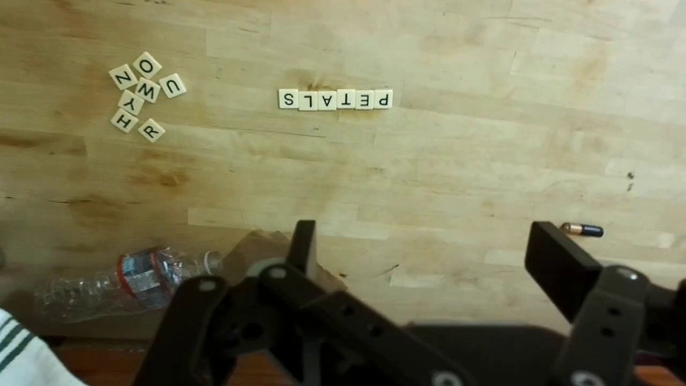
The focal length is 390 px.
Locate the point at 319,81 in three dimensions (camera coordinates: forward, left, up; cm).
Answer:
(38.4, 2.6, 11.0)

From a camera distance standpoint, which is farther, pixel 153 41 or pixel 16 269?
pixel 16 269

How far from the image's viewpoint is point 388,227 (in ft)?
1.548

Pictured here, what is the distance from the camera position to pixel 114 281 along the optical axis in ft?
1.355

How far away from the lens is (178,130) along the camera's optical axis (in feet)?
1.290

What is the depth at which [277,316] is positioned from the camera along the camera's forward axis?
0.112 meters

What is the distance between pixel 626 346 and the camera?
0.262 feet

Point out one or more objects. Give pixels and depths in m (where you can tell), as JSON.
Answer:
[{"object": "clear plastic bottle", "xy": [144, 279]}, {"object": "battery", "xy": [582, 230], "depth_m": 0.493}]

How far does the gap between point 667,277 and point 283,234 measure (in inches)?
21.22

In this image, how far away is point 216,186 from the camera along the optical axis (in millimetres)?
426

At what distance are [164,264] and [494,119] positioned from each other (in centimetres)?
38.4

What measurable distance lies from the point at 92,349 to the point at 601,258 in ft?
2.226

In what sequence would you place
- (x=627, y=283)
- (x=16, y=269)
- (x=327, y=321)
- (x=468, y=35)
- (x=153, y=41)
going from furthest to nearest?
(x=16, y=269) → (x=468, y=35) → (x=153, y=41) → (x=627, y=283) → (x=327, y=321)

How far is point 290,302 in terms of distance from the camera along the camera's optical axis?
0.101m

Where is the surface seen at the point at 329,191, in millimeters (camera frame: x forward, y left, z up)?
(442, 18, 4)

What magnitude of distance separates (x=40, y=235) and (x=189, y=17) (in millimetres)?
295

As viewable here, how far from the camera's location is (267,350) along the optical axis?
115 millimetres

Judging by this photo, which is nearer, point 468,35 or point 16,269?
point 468,35
